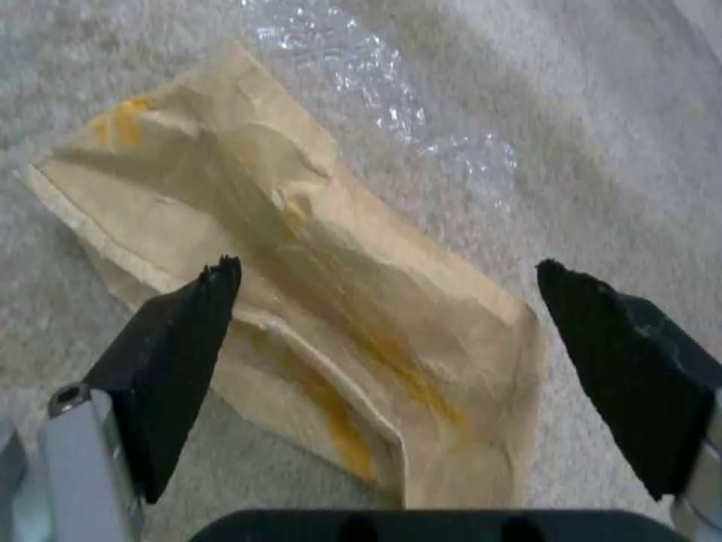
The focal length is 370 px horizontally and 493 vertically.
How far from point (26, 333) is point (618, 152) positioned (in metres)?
0.41

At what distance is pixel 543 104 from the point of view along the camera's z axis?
296mm

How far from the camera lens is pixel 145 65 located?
0.17 meters

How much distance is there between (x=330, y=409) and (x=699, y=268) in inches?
14.67

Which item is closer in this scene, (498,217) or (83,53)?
(83,53)

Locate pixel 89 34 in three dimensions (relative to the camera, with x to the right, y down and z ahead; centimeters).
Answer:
(-12.3, -8.1, 16.5)

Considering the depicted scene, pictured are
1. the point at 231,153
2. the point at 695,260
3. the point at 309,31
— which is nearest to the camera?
the point at 231,153

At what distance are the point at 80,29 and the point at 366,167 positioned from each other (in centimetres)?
14.2

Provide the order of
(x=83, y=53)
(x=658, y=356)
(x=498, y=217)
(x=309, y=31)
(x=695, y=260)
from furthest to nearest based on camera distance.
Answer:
(x=695, y=260) > (x=498, y=217) > (x=309, y=31) > (x=83, y=53) > (x=658, y=356)

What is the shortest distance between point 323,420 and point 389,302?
0.06 m

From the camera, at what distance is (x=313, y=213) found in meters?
0.13

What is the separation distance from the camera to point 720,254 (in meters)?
0.36

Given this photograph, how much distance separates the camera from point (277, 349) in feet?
0.51

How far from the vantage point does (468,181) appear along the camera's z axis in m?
0.24

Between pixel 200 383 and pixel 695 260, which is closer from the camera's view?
pixel 200 383

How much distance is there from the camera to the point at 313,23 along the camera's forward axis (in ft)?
0.72

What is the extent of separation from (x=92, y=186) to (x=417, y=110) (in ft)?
0.59

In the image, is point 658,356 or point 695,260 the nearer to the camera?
point 658,356

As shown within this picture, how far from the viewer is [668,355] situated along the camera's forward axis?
0.08 meters

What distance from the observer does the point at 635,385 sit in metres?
0.09

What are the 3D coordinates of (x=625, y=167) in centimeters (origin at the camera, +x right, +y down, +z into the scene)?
(23.6, -7.0, 32.5)

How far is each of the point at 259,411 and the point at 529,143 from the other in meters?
0.24

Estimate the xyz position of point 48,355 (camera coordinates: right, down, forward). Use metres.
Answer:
(-0.114, 0.023, 0.133)
